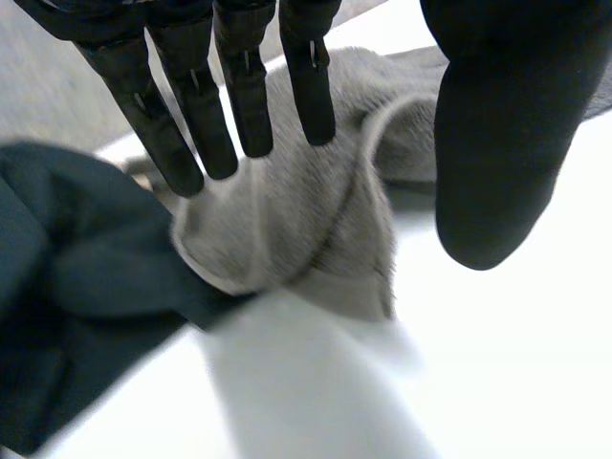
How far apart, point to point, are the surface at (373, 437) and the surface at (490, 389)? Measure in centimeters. roughly 5.4cm
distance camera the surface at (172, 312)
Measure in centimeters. roughly 22.5cm
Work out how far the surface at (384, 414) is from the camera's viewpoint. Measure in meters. roughly 0.164m
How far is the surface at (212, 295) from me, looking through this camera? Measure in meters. roughly 0.222m
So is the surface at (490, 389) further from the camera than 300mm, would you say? nope
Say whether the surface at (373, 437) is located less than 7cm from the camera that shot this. nope
